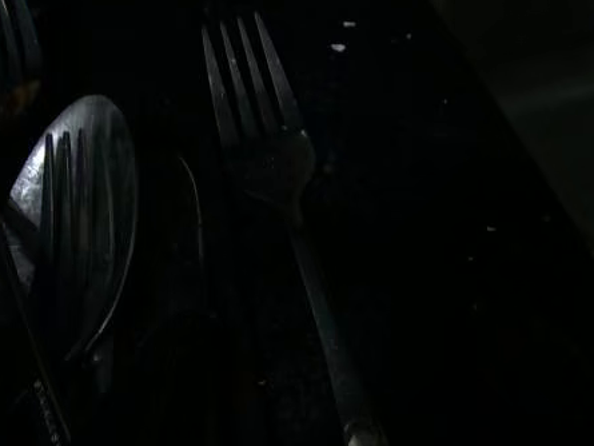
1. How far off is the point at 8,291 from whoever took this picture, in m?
~0.117 meters
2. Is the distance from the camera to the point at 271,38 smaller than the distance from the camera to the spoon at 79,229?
no
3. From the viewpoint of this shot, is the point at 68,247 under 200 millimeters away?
yes
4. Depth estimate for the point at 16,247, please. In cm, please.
~12.2 centimeters
